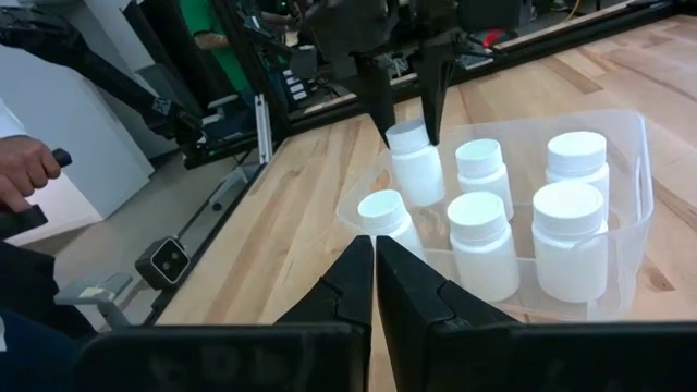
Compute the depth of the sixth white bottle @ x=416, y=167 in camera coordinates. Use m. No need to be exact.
0.31
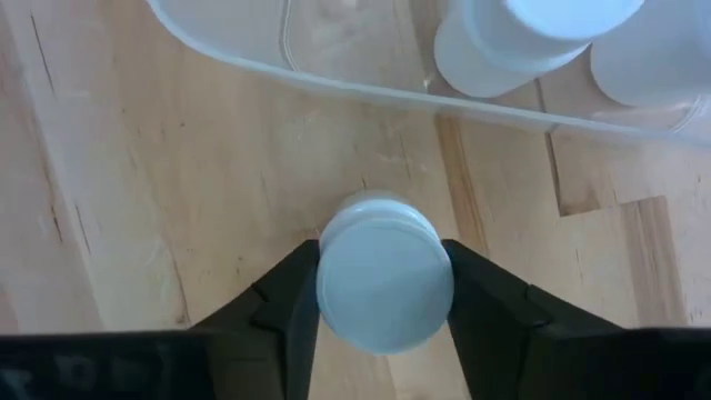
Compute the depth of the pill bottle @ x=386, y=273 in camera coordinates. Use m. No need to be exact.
0.09
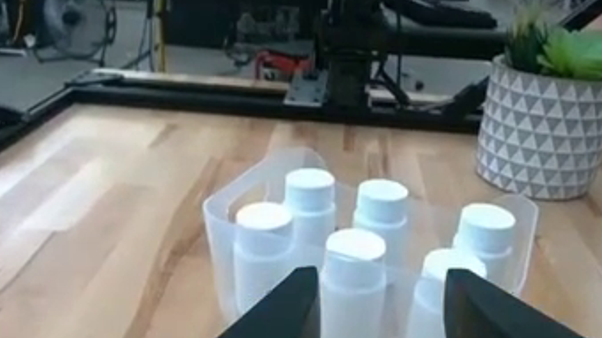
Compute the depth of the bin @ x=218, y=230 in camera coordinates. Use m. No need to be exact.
0.36
